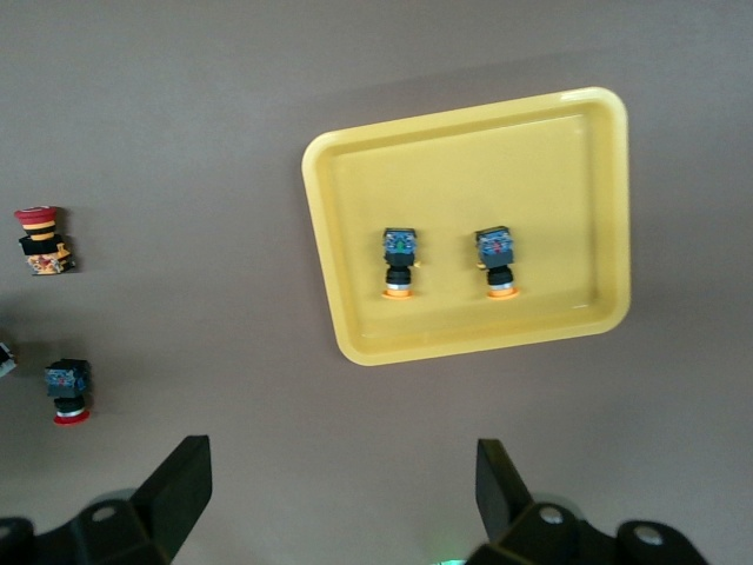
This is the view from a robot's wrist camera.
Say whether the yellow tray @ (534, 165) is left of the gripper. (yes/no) No
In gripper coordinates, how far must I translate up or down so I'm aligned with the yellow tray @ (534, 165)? 15.0 centimeters up
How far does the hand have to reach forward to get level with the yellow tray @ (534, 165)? About 35.0 centimeters
